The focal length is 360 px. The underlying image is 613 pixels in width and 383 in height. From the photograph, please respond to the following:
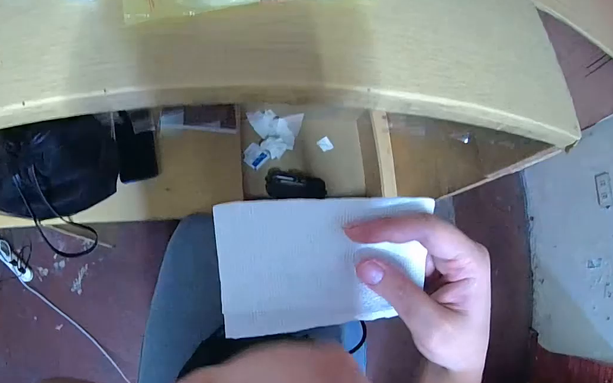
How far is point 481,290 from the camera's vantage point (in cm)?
19.8

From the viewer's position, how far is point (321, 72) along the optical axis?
246 millimetres

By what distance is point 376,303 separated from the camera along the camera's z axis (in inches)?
8.02

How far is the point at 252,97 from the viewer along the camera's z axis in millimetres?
248

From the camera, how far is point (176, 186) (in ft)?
2.225

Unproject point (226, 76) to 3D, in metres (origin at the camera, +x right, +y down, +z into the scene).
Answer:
(-0.051, -0.079, 0.235)

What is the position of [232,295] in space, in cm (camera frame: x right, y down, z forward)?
(-4.1, 5.8, 19.4)

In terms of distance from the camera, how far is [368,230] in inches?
7.53

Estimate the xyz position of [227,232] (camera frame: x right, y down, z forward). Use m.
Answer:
(-0.042, 0.022, 0.192)

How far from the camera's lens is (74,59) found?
0.694 feet

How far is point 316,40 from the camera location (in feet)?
0.818

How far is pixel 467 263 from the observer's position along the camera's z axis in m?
0.195

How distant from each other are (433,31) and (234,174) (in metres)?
0.500
